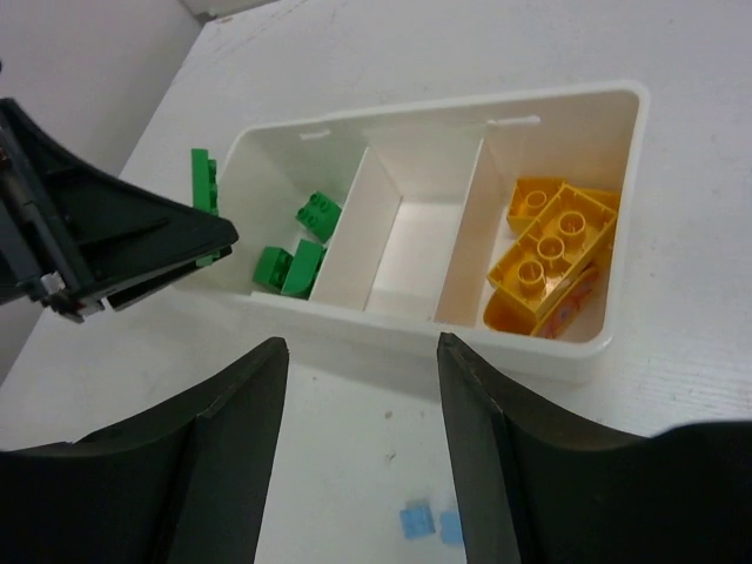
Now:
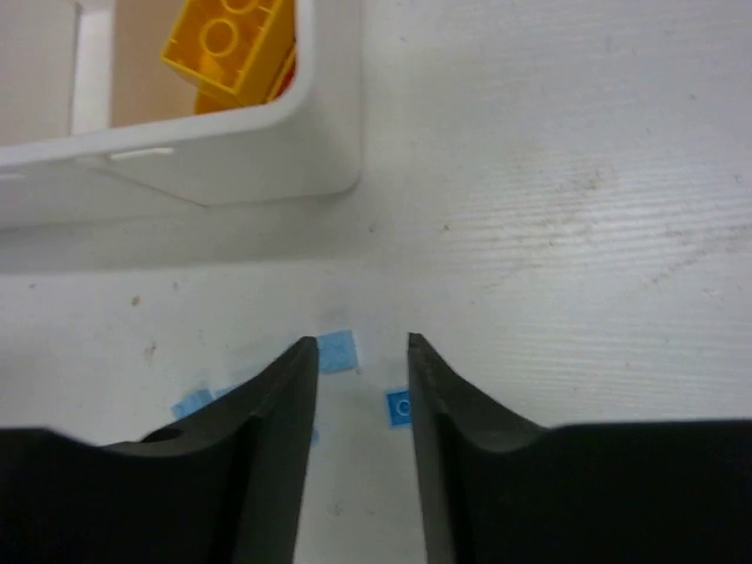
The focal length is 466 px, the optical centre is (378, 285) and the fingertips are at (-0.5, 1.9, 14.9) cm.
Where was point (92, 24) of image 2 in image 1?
[407, 211]
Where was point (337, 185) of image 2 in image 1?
[581, 379]
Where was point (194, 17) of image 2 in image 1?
[515, 253]
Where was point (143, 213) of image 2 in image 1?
[414, 352]
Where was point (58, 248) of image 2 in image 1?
[340, 356]
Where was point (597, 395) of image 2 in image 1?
out of view
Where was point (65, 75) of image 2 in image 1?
[381, 244]
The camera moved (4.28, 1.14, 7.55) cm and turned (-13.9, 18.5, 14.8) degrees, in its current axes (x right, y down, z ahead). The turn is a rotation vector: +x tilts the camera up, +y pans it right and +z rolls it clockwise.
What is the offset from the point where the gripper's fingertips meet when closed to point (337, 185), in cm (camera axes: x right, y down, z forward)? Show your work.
Same point in image 1: (581, 379)
Lens distortion: small
Corrected for the turn = (581, 379) rotated by (13.9, -18.5, -14.8) degrees = (421, 231)
Disparity in x = 421 - 337 = 84 px
Pixels from centre = 421 - 378 = 43 px
Depth = (focal length · move right - pixels from centre · move ahead) / disparity = (466 · 4.28 - 43 · 7.55) / 84 = (1994.48 - 324.65) / 84 = 1669.83 / 84 = 19.9 cm
Right of the camera = (x - centre x) · depth / focal length = (337 - 378) · 19.9 / 466 = -1.8 cm
Down from the camera = (y - centre y) · depth / focal length = (185 - 285) · 19.9 / 466 = -4.3 cm
From the fingertips = (right, down, depth) - fingertips = (-1.8, -4.3, 19.9) - (-0.5, 1.9, 14.9) = (-1.3, -6.2, 5.0) cm
Between the fingers? no
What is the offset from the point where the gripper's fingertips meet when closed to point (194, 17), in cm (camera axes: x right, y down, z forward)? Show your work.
Same point in image 1: (515, 253)
Lens distortion: small
Corrected for the turn = (515, 253) rotated by (13.9, -18.5, -14.8) degrees = (337, 123)
Disparity in x = 337 - 194 = 143 px
Pixels from centre = 337 - 378 = -41 px
Depth = (focal length · move right - pixels from centre · move ahead) / disparity = (466 · 4.28 - (-41) · 7.55) / 143 = (1994.48 - (-309.55)) / 143 = 2304.03 / 143 = 16.1 cm
Right of the camera = (x - centre x) · depth / focal length = (194 - 378) · 16.1 / 466 = -6.4 cm
Down from the camera = (y - centre y) · depth / focal length = (17 - 285) · 16.1 / 466 = -9.3 cm
From the fingertips = (right, down, depth) - fingertips = (-6.4, -9.3, 16.1) - (-0.5, 1.9, 14.9) = (-5.9, -11.2, 1.2) cm
Between the fingers? no
